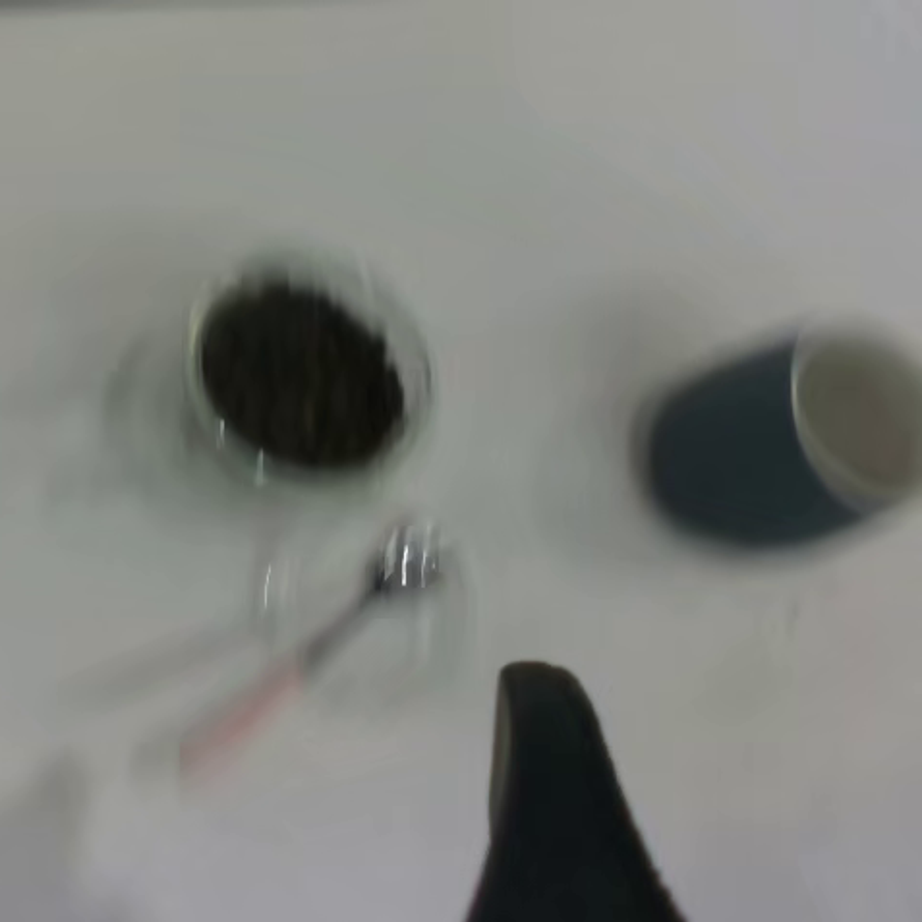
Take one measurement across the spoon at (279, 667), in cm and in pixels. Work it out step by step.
Real size ≈ 13.5 cm
Edge pixels: (179, 750), (438, 536)
Size in the image = sqrt((438 - 179)^2 + (750 - 536)^2) = 336 px
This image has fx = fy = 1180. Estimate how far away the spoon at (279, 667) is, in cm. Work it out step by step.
Depth = focal length * real size / size in the image = 1180 * 13.5 / 336 = 47.4 cm
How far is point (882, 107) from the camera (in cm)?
65.9
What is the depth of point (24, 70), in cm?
47.4
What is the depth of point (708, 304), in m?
0.570
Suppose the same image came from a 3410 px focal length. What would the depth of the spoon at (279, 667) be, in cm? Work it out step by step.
Depth = focal length * real size / size in the image = 3410 * 13.5 / 336 = 137.0 cm
